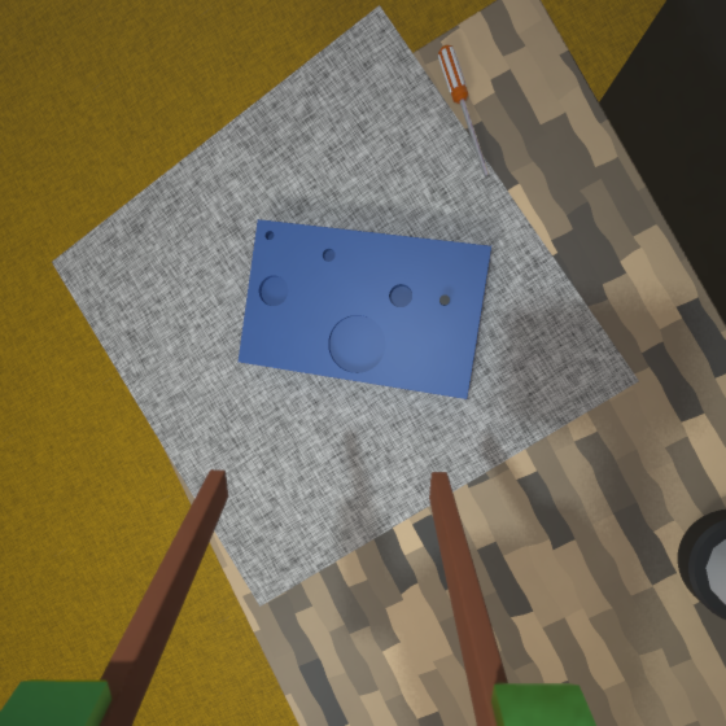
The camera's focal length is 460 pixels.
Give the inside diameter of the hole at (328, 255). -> approx. 1.2 cm
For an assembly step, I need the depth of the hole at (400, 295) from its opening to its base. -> approx. 1.4 cm
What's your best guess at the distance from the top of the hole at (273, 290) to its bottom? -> approx. 0.7 cm
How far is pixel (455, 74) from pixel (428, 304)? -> approx. 20.2 cm
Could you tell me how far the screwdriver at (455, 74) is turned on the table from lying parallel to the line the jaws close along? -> approx. 71 degrees
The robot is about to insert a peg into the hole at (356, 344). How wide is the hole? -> approx. 5.2 cm
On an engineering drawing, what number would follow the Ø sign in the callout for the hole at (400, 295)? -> approx. 2.1 cm
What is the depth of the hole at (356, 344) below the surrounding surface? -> approx. 0.6 cm
